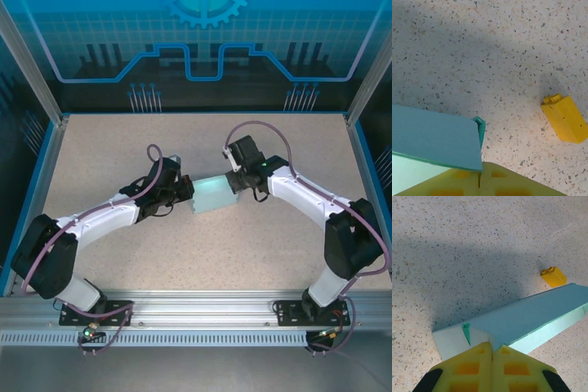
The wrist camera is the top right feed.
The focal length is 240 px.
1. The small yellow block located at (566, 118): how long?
1.8 in.
